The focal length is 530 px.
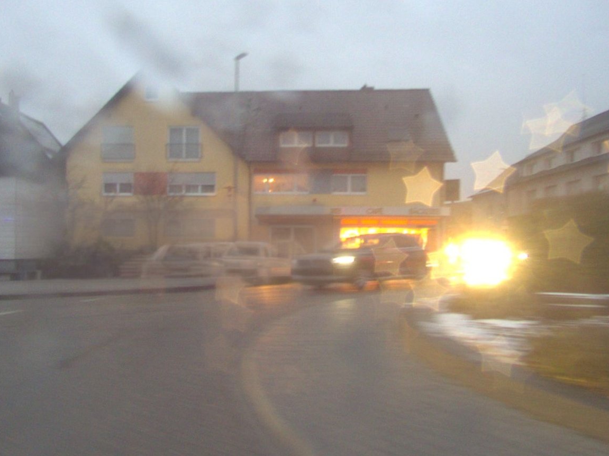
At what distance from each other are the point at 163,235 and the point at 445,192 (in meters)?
17.4

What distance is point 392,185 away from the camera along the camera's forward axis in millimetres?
32142

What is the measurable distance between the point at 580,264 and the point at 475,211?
4555 centimetres

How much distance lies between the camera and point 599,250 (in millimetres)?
8384

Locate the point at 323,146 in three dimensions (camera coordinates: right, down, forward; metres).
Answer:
(1.13, -4.94, 32.78)

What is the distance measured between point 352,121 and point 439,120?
6172 mm

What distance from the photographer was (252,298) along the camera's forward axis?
1237cm

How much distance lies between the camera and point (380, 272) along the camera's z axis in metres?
15.5

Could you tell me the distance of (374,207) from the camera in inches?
1215

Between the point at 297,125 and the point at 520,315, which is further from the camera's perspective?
the point at 297,125

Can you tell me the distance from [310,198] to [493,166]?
87.7 feet

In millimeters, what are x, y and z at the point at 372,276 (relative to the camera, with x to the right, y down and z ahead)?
(1912, 1327, 15198)

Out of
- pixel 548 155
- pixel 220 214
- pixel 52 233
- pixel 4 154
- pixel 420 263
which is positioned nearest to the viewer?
pixel 420 263

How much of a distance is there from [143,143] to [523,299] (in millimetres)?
28414

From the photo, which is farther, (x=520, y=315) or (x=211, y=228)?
(x=211, y=228)

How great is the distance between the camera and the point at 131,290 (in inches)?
592

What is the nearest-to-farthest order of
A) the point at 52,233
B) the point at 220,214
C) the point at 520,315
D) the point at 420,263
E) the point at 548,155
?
1. the point at 520,315
2. the point at 420,263
3. the point at 220,214
4. the point at 52,233
5. the point at 548,155

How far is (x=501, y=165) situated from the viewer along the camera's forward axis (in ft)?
169

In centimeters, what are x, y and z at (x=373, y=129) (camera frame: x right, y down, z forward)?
(432, -611, 3397)

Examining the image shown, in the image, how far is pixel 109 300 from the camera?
41.5 ft

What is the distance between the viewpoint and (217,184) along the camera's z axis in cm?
3211

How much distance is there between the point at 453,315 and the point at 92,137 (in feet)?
97.1

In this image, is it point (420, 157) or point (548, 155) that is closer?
point (420, 157)
